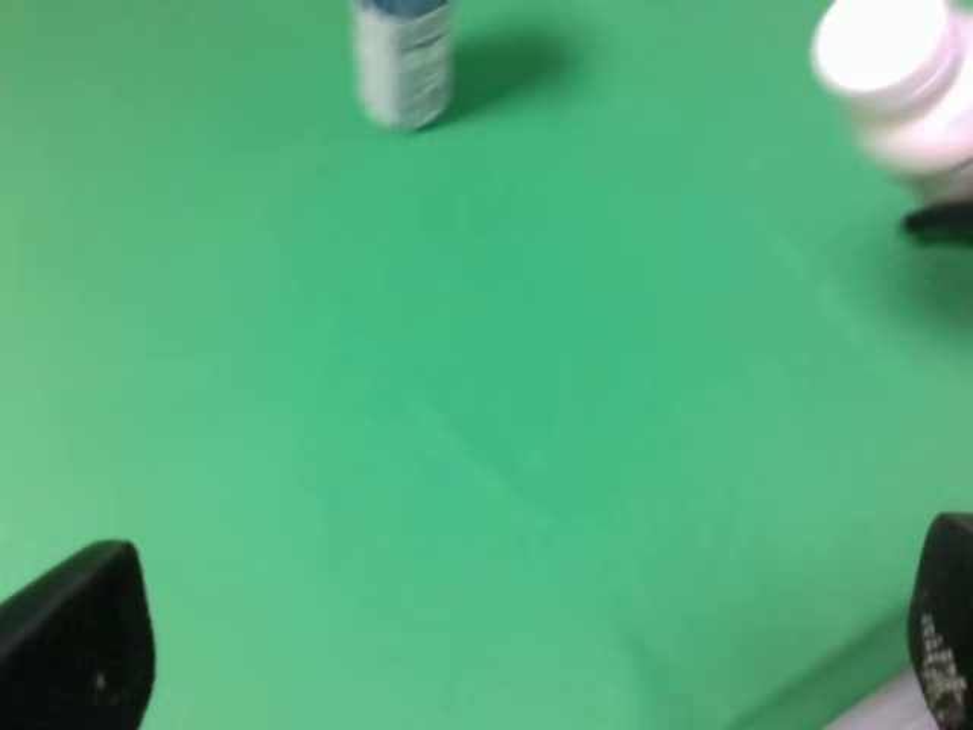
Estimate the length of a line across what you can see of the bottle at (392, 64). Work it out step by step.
Actual span ≈ 5.3 cm
Edges: (358, 64), (452, 64)
Span in the image = 452 - 358 = 94 px
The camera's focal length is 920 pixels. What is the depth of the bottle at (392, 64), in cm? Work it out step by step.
Depth = focal length × actual span / span in the image = 920 × 5.3 / 94 = 51.9 cm
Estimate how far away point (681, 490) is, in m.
0.502
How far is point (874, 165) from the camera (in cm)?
57.6
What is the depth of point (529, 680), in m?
0.465
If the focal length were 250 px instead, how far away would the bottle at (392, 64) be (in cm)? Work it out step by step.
Depth = focal length × actual span / span in the image = 250 × 5.3 / 94 = 14.1 cm
